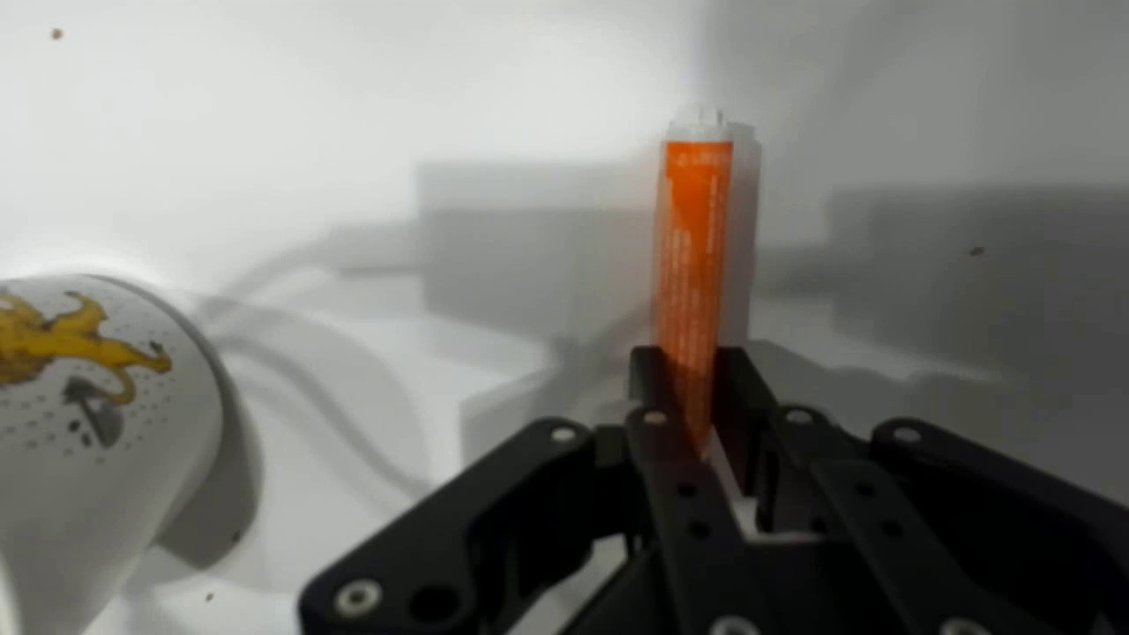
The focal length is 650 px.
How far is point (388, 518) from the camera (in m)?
0.204
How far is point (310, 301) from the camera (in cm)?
18.3
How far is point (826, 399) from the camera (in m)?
0.194
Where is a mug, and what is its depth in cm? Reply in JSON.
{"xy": [89, 475], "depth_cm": 12.8}
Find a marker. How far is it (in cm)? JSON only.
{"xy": [694, 239], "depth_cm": 15.8}
